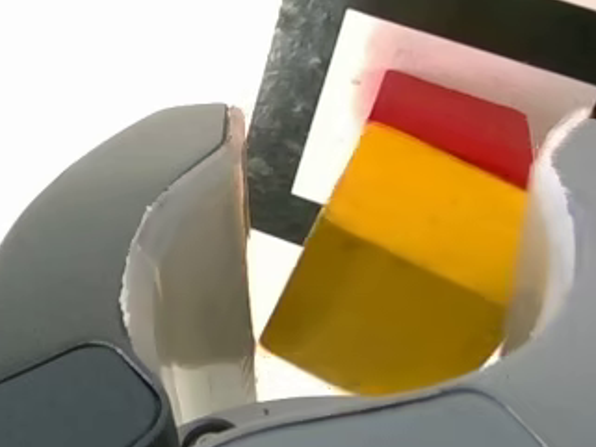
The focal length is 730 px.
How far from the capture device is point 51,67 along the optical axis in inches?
8.92

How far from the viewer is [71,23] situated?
0.712 ft

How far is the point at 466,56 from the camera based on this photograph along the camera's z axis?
196mm

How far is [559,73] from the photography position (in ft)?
0.635

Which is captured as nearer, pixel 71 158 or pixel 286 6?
pixel 286 6

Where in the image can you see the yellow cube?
[418, 223]

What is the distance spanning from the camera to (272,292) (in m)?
0.252

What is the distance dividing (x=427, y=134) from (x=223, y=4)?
7.4 cm

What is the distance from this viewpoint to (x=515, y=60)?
0.194 metres

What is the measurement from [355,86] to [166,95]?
0.059 meters

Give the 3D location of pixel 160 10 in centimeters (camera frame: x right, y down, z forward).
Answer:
(-4.1, -6.3, 20.9)

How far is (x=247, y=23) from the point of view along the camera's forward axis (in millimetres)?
205

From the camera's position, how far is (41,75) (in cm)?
22.9

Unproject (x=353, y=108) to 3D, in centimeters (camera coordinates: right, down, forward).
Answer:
(1.6, -3.4, 21.1)

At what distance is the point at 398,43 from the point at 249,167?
0.061 meters
